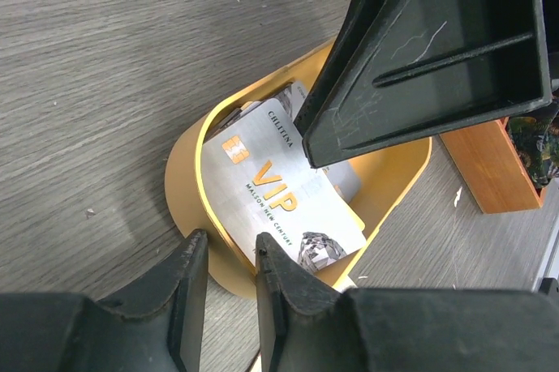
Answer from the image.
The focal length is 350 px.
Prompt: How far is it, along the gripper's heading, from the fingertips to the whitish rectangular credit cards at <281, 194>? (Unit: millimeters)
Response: 20 mm

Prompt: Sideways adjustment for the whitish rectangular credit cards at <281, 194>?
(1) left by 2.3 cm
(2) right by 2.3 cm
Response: (2) right by 2.3 cm

